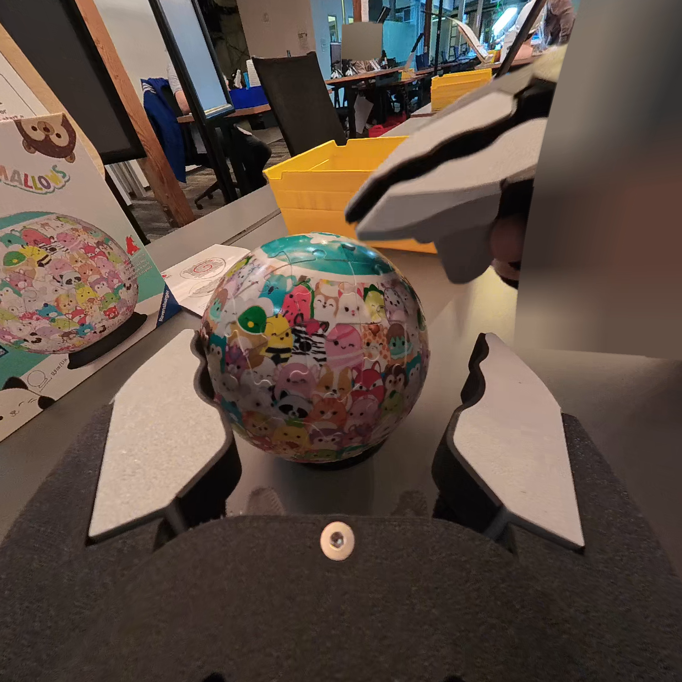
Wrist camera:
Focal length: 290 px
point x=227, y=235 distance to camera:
521 millimeters
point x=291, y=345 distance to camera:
111 millimeters
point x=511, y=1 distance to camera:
4667 millimeters
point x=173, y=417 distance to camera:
76 millimeters
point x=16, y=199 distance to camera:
211 millimeters
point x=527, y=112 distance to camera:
130 millimeters
